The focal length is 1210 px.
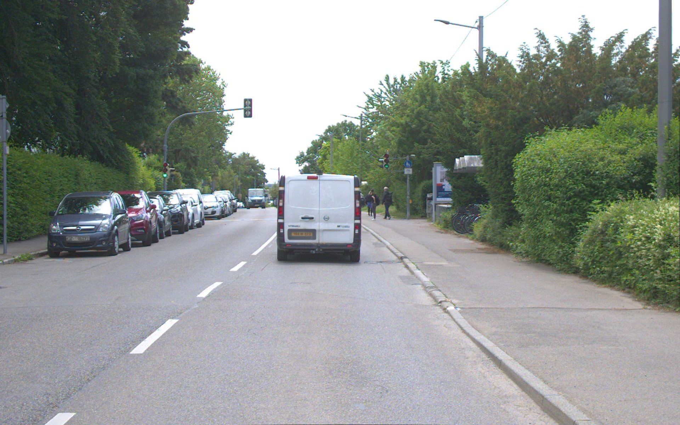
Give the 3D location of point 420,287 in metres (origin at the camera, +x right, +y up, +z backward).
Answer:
(1.37, -1.32, -20.24)

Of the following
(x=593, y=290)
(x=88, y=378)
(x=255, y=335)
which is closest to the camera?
(x=88, y=378)

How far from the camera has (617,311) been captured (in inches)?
628

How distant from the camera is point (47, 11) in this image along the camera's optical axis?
46812 millimetres

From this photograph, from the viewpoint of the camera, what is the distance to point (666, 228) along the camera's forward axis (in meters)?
17.1

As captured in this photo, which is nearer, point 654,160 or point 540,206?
point 654,160

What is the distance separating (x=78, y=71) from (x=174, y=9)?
6457 mm

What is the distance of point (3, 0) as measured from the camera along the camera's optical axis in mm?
45158

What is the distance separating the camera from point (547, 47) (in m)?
31.8

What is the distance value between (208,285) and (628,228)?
677 cm

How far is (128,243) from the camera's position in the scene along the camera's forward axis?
3008 cm

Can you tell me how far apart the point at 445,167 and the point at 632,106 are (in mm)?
30623

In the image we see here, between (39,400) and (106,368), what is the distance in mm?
1692

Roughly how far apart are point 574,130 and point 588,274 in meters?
6.38

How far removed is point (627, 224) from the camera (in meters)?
19.1

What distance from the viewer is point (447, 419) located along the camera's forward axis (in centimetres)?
838

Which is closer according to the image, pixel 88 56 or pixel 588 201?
pixel 588 201

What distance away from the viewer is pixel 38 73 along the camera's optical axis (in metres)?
41.5

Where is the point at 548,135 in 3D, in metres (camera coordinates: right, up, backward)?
(5.33, 1.83, -30.67)

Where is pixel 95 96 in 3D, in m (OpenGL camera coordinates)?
(-10.11, 4.65, -50.70)

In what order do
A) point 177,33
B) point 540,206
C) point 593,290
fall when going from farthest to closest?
1. point 177,33
2. point 540,206
3. point 593,290

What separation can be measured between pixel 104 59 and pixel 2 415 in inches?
1473

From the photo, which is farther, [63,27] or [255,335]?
[63,27]
